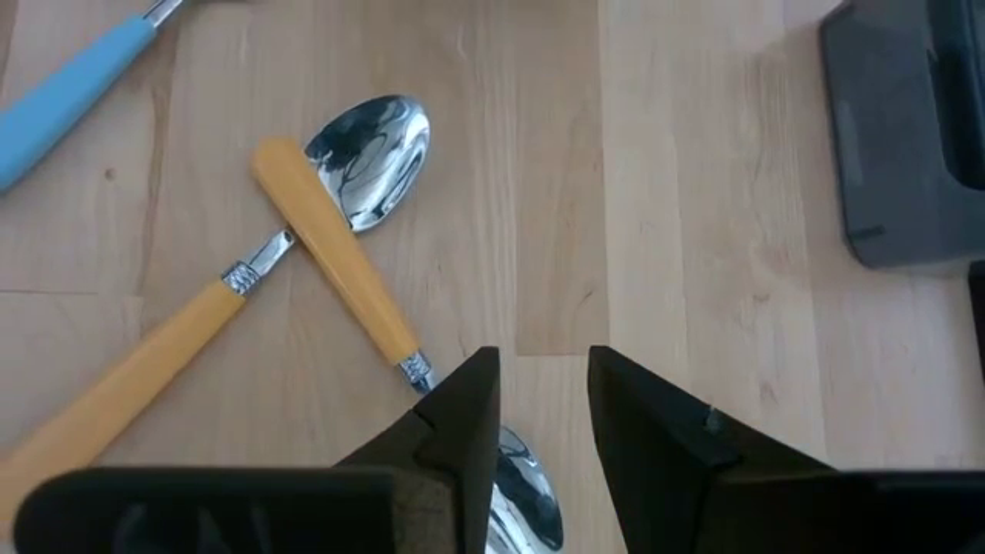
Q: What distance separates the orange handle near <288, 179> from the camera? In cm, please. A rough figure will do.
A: Close to 18 centimeters.
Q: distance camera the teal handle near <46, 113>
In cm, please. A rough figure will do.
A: Estimated at 16 centimeters.
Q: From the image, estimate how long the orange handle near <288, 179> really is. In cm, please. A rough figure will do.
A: close to 10 centimeters
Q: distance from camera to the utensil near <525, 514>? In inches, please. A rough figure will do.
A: Approximately 7 inches.
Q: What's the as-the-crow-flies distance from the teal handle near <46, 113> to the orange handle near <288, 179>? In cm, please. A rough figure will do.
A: Around 8 centimeters, point to point.
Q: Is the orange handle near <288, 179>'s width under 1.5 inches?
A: Yes
